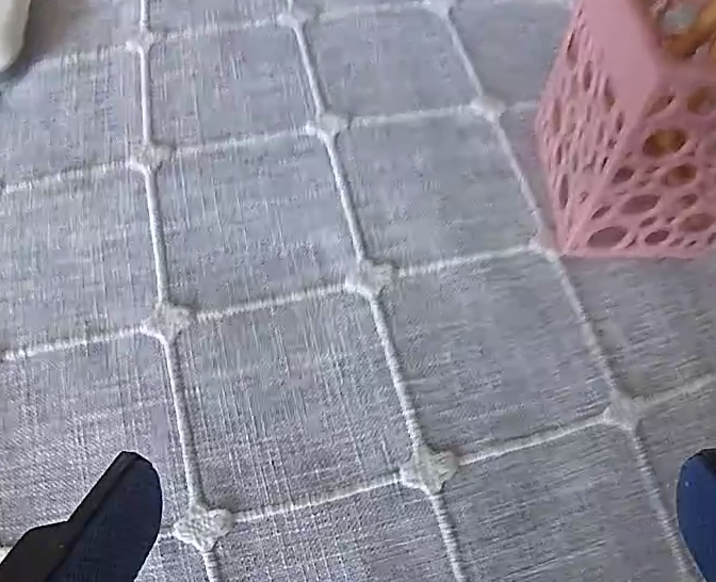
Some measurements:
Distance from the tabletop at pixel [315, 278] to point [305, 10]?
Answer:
144 millimetres
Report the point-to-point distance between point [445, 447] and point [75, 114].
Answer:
201 millimetres
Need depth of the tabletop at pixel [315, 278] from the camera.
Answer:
229 millimetres
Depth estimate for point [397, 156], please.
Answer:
256 millimetres
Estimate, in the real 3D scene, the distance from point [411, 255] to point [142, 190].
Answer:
105 millimetres
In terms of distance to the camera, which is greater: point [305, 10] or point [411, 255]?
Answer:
point [305, 10]
